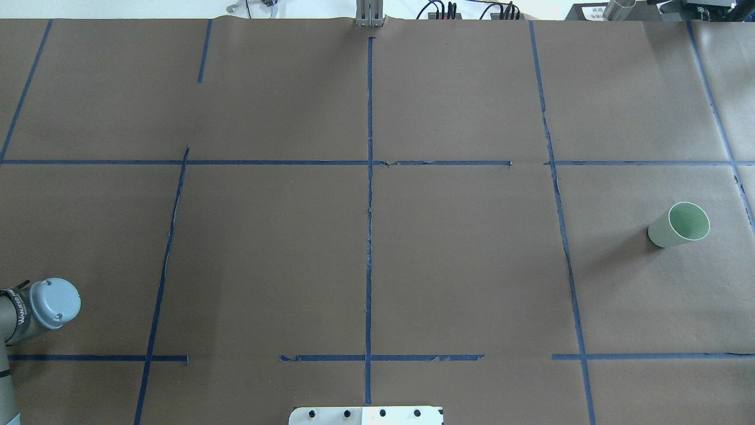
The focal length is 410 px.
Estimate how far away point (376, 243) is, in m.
0.830
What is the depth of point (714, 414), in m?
0.732
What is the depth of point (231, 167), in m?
0.889
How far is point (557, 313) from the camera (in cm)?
78.8
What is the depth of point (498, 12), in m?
1.118
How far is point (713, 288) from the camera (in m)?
0.811
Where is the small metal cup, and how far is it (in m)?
(616, 10), 1.073 m
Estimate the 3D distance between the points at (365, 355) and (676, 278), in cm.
63.1
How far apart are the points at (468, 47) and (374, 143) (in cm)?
35.5
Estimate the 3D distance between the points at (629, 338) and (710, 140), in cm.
51.2
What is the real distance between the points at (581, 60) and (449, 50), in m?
0.321
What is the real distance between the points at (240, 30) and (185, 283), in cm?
63.3
